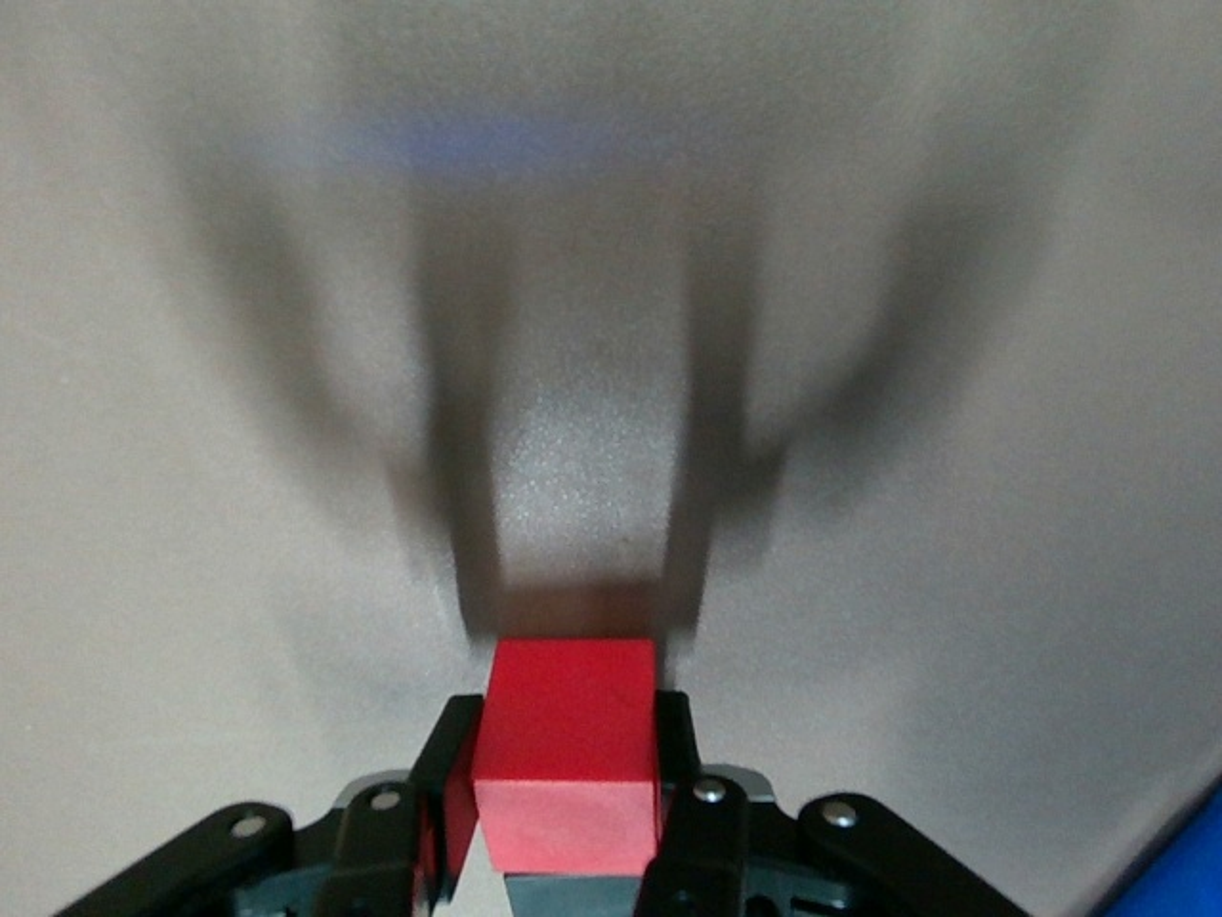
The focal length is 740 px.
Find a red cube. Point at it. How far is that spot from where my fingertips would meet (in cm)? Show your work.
Where the fingertips would meet: pixel (567, 730), depth: about 16.4 cm
Red cube: pixel (566, 746), depth: about 14.1 cm
Ahead = object depth - fingertip depth = 14.1 - 16.4 = -2.3 cm
Right of the fingertips: about 0.1 cm
Down from the fingertips: about -0.5 cm
Total distance = sqrt(ahead^2 + right^2 + down^2) = sqrt((-2.3)^2 + 0.1^2 + (-0.5)^2) = 2.4 cm
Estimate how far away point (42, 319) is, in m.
0.129
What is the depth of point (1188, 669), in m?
0.190
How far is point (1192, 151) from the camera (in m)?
0.118
